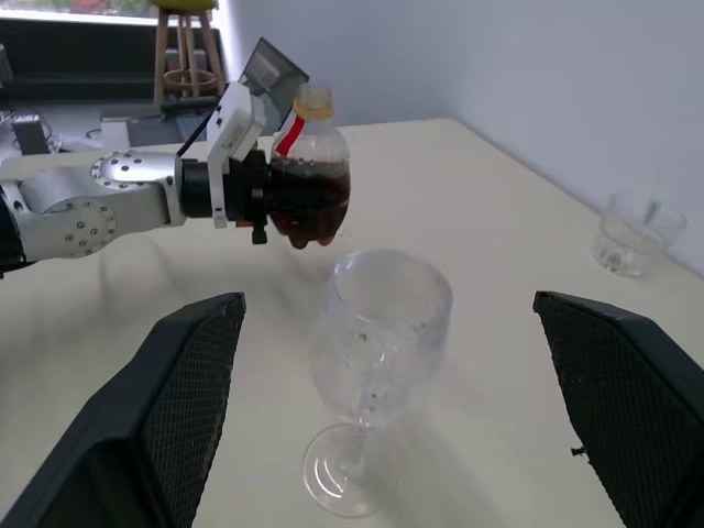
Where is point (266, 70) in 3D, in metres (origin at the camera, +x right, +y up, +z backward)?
(-0.200, 0.504, -1.120)

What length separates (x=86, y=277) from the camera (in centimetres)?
44.7

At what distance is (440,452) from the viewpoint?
335 mm

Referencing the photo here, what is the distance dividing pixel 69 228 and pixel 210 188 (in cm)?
10.7

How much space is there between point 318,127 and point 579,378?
29.7cm

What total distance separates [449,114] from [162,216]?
0.752 metres

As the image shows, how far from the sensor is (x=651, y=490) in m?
0.065

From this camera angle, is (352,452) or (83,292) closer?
(352,452)

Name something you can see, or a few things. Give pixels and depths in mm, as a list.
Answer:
- bottle (311,180): 364 mm

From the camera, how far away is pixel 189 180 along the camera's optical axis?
355mm

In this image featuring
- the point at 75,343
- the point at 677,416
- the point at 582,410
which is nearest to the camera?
the point at 677,416

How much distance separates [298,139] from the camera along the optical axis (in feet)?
1.135

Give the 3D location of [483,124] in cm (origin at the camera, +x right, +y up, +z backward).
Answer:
(28.1, 28.2, -86.9)

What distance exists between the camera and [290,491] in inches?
11.86

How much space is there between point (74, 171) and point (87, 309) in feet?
0.474

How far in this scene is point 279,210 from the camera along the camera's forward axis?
378 mm

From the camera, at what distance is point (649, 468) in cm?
6.6

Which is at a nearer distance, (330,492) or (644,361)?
(644,361)
